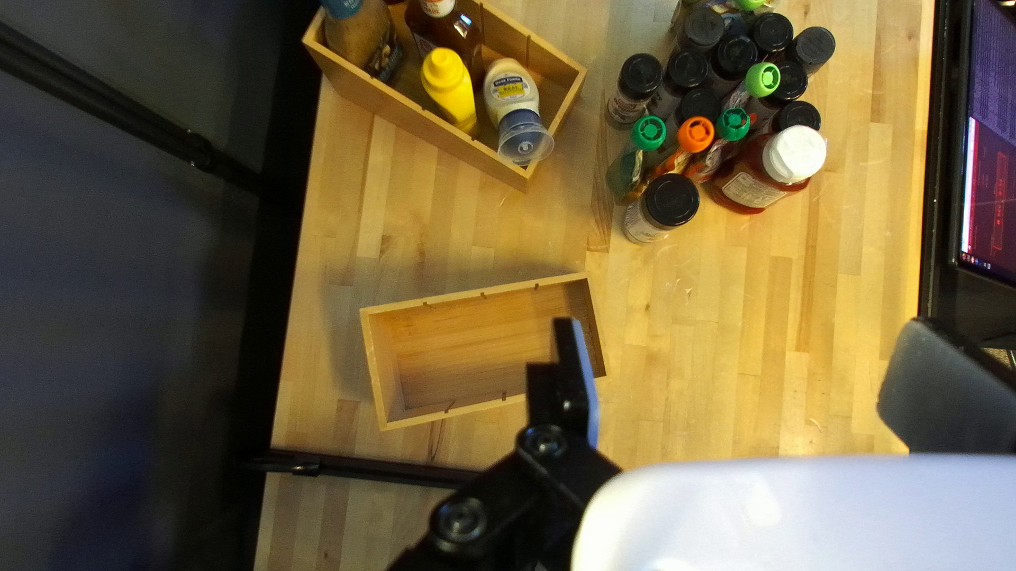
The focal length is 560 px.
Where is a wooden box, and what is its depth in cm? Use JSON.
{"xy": [453, 343], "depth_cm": 67.0}
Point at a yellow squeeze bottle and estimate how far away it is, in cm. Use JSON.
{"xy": [442, 74], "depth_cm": 54.4}
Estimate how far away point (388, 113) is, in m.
0.664
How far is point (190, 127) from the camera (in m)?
0.720
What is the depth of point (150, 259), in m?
0.656
